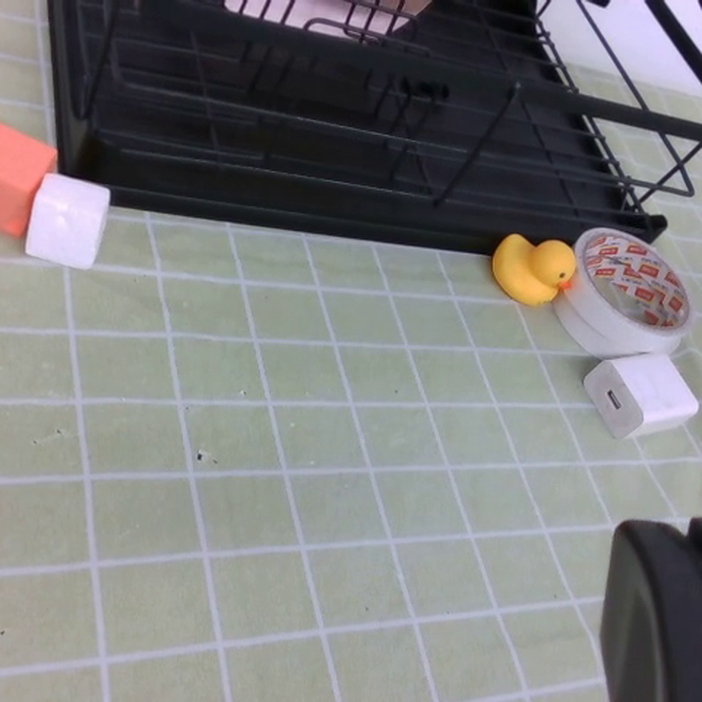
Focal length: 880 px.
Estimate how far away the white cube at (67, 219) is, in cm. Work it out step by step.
Real size ~ 4.1 cm
Edges: (57, 262), (77, 181)
Size in pixels = sqrt((77 - 57)**2 + (262 - 181)**2) = 83 px
Depth = focal length * real size / size in pixels = 880 * 4.1 / 83 = 43.5 cm
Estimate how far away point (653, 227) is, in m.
0.651
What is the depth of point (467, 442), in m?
0.493
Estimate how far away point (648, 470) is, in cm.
54.2
